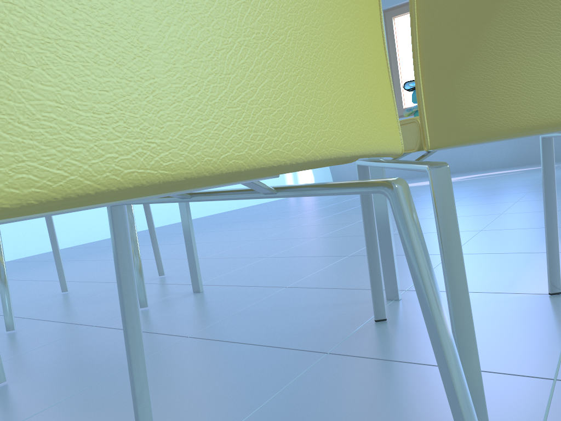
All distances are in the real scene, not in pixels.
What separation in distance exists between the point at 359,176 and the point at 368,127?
649 mm

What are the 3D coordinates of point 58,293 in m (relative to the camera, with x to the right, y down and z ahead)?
(-0.82, 0.31, 1.79)

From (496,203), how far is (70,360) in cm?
217

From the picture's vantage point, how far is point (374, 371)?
0.76m

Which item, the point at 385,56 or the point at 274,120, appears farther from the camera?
the point at 385,56

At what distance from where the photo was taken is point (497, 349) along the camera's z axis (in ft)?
2.54

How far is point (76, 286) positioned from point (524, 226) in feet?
5.57

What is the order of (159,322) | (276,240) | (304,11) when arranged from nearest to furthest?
(304,11)
(159,322)
(276,240)

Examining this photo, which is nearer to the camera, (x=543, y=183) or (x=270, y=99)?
(x=270, y=99)

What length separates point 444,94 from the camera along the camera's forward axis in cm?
54

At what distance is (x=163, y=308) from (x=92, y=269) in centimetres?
106

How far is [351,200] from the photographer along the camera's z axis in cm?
387

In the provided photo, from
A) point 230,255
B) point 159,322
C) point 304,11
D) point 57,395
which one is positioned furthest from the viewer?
point 230,255

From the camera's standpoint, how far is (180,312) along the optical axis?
1.27 m

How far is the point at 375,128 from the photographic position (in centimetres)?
30

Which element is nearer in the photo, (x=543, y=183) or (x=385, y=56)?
(x=385, y=56)

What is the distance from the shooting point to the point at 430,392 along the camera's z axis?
670 millimetres

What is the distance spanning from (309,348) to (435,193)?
458 mm

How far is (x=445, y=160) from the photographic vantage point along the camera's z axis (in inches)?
215

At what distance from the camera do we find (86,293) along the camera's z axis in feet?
5.65

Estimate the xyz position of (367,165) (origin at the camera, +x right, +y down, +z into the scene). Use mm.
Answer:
(151, -77, 841)

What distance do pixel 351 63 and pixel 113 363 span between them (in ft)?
2.86

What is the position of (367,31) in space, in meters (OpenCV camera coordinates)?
(0.06, -0.12, 0.31)
